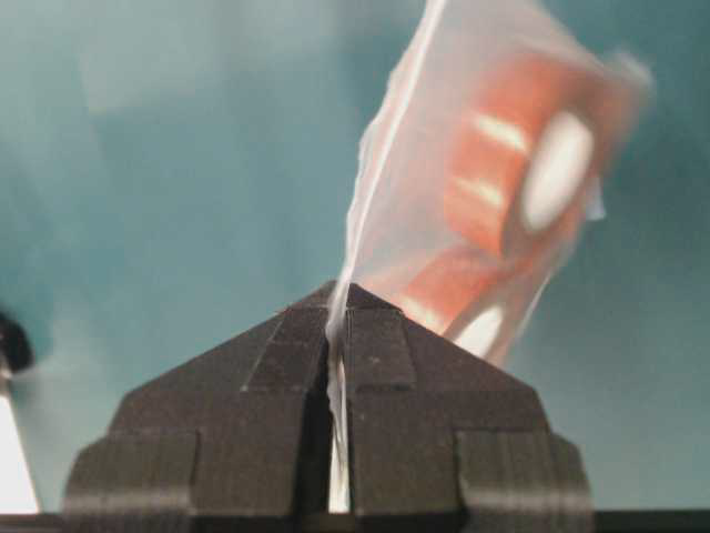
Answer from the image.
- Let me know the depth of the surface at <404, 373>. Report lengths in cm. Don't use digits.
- Ten centimetres
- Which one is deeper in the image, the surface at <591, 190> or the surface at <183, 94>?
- The surface at <183, 94>
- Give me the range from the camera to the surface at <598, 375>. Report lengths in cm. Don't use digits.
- Thirty-two centimetres
